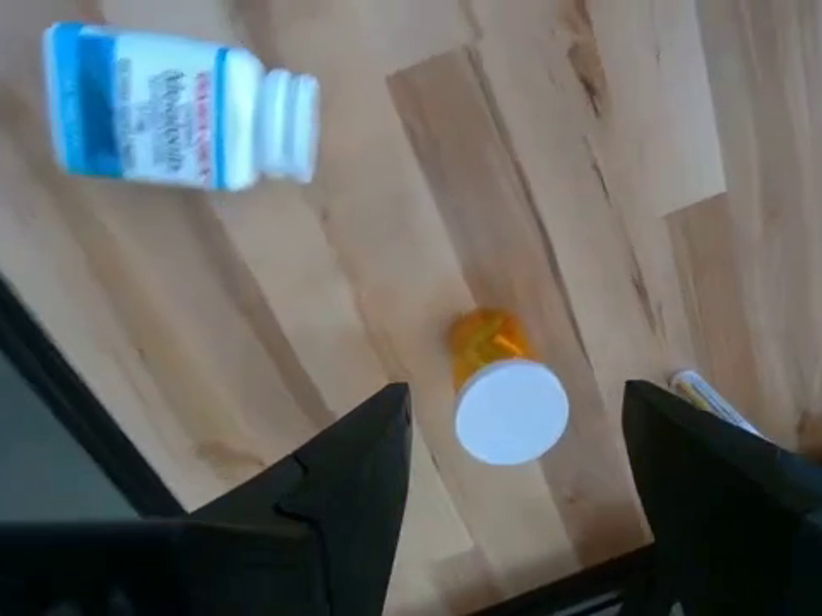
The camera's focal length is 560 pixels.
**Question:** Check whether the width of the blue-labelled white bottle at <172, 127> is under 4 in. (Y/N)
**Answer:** Y

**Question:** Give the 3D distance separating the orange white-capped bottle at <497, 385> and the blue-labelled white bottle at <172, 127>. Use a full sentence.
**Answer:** The 3D distance between the orange white-capped bottle at <497, 385> and the blue-labelled white bottle at <172, 127> comes to 5.7 in.

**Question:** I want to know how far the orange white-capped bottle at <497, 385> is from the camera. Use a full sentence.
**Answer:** The orange white-capped bottle at <497, 385> is at a depth of 8.2 in.

